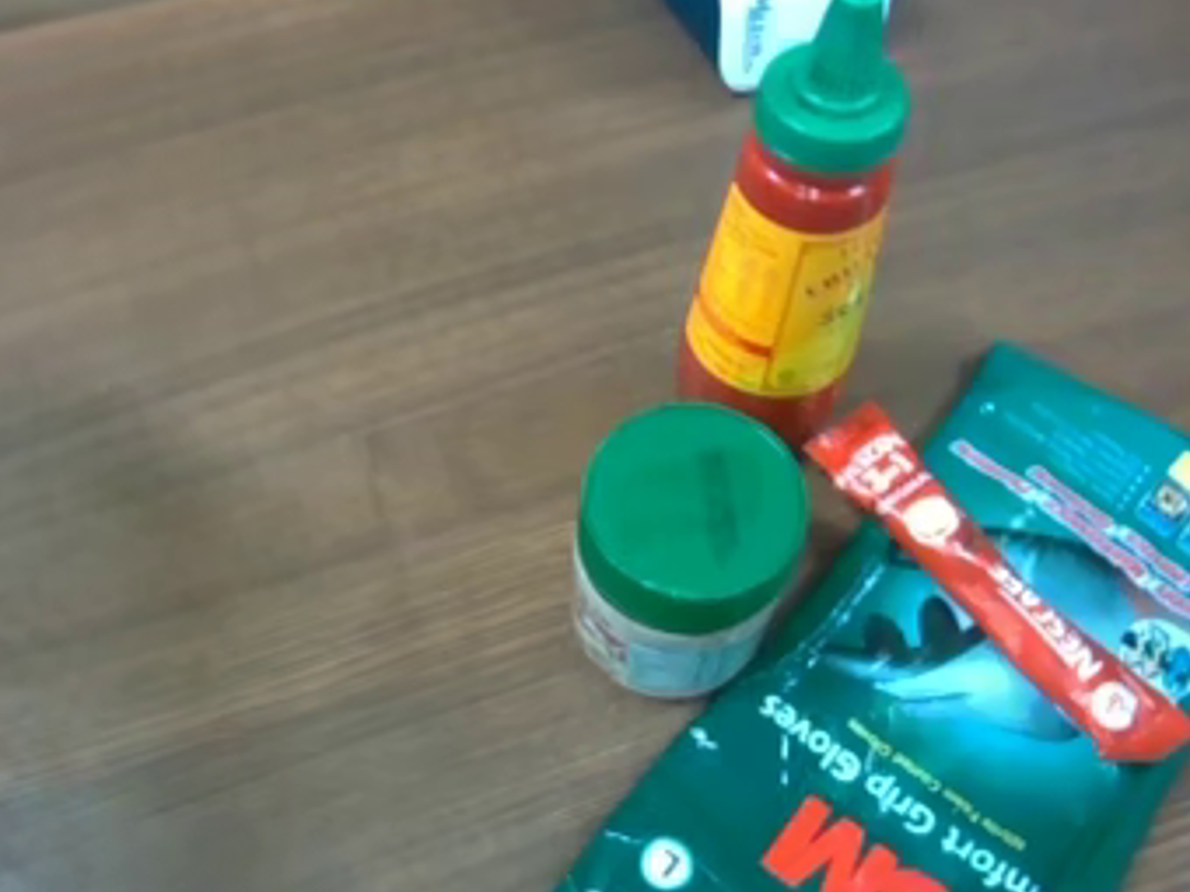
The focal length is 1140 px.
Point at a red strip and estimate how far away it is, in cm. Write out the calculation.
Pixel: (999, 582)
Edges: (835, 423), (1165, 757)
Size in the image = √((1165 − 835)² + (757 − 423)²) = 470 px
Actual size ≈ 15.4 cm
Depth = focal length × actual size / size in the image = 1140 × 15.4 / 470 = 37.4 cm
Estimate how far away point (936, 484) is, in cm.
39.7
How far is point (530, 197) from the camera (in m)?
0.491
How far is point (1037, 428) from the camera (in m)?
0.422
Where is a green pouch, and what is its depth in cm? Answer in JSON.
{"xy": [897, 879], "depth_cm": 34.6}
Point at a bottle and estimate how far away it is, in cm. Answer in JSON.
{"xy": [782, 260], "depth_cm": 33.9}
